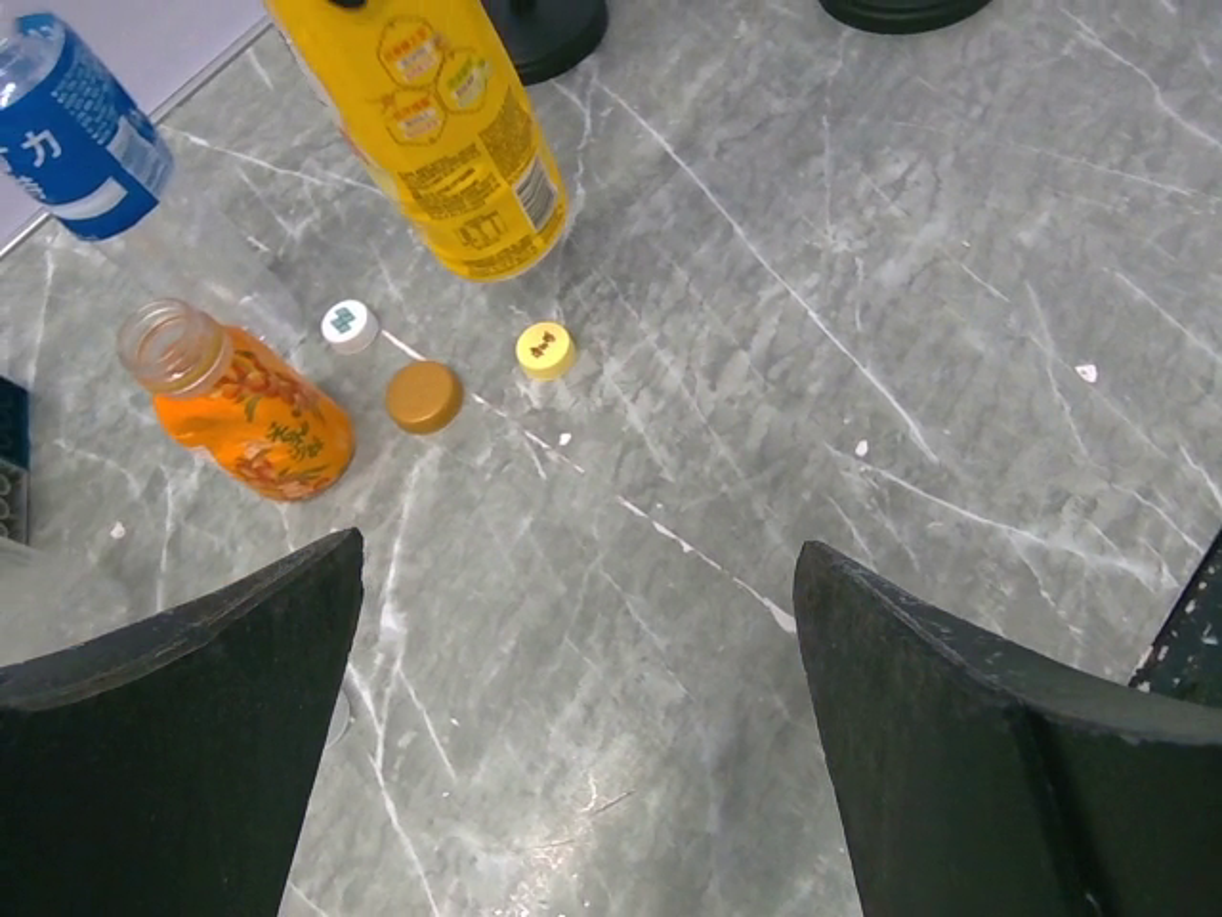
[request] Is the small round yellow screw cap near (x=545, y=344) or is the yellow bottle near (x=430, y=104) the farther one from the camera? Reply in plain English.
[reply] The farther one is the small round yellow screw cap.
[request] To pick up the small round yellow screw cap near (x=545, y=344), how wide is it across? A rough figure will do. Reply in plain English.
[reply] I'd say 3 cm.
